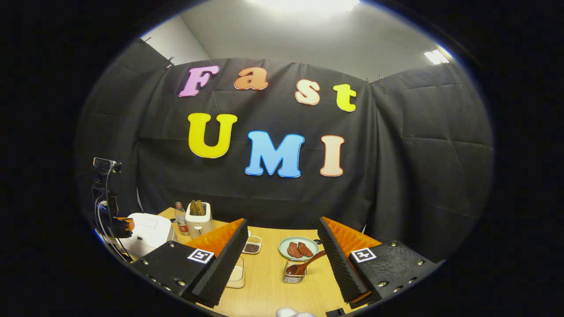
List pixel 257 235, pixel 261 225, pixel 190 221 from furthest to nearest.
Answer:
pixel 261 225 > pixel 257 235 > pixel 190 221

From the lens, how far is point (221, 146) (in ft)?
2.58

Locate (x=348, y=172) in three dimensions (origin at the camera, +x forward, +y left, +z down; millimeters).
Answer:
(901, -452, 86)

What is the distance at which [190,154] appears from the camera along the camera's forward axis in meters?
0.76

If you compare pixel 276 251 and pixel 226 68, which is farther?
pixel 226 68

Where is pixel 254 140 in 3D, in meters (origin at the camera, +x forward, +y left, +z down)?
(0.811, 0.170, -0.143)

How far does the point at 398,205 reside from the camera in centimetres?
62.8

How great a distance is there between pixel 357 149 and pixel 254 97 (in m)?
0.81

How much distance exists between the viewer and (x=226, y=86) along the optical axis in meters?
0.76

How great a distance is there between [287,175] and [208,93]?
0.81 meters

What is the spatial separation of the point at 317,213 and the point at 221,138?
0.83m

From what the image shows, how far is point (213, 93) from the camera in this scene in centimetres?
75.0

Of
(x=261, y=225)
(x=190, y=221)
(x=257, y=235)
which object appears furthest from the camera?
(x=261, y=225)

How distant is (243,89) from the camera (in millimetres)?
778

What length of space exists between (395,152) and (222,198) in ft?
3.86

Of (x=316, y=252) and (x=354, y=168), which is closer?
(x=316, y=252)

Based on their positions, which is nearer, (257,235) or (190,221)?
(190,221)

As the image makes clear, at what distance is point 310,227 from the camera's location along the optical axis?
89.6 cm

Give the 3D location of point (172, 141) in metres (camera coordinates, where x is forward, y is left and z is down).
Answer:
(0.732, 0.739, -0.157)

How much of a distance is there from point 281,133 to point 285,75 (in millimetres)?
485

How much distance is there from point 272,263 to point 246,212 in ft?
1.45

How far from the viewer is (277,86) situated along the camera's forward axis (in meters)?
0.81

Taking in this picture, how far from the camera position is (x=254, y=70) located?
777 mm
